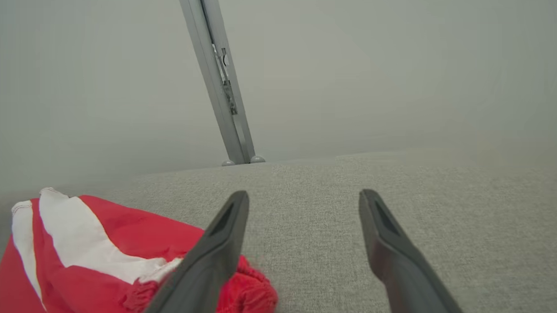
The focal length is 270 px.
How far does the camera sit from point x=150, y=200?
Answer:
About 34.2cm
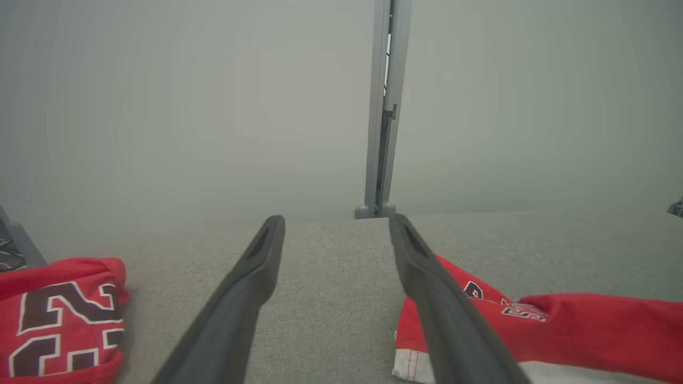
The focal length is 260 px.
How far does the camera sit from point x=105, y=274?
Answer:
About 23.5cm
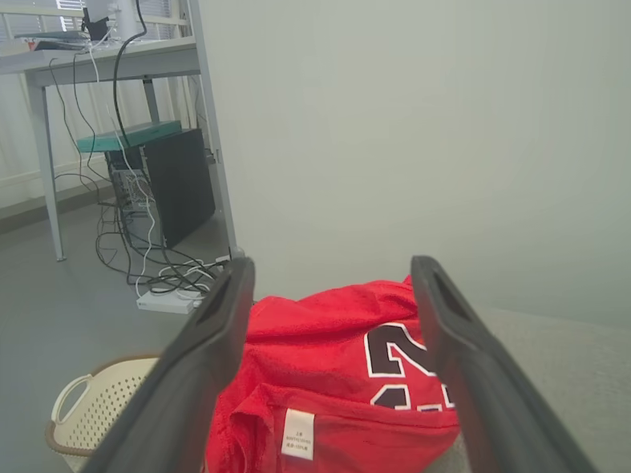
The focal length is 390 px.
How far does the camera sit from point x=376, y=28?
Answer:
About 69.4cm
